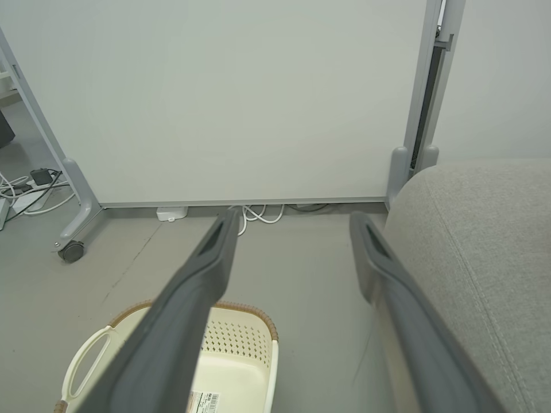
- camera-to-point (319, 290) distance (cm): 68
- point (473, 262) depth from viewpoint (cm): 28
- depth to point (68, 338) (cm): 65
